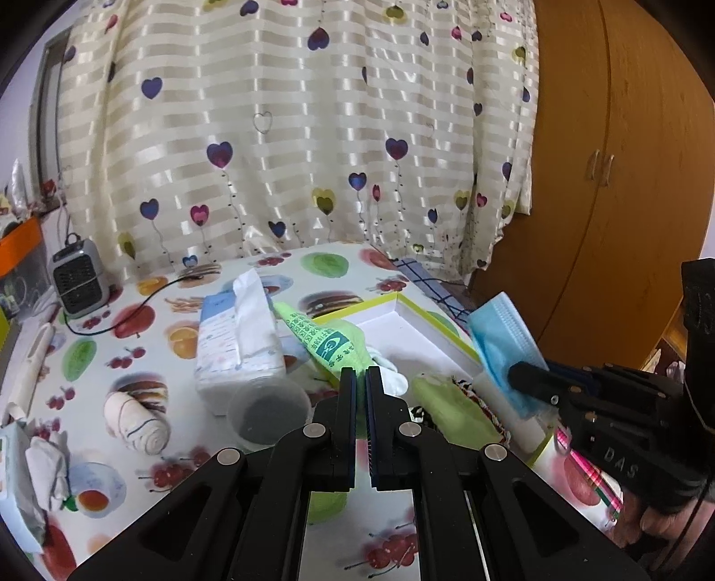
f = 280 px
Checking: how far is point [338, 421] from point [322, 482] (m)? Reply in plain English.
Estimated: 0.022 metres.
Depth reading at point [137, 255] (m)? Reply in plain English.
That's 0.482 metres.
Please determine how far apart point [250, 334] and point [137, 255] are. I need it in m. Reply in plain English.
That's roughly 0.500 metres.
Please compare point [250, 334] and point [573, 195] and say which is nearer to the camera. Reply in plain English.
Point [250, 334], by the look of it.
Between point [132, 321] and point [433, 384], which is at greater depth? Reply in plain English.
The more distant is point [132, 321].
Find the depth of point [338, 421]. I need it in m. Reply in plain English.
0.083 metres, roughly.
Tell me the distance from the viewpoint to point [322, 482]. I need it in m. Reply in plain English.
Around 0.066 metres.
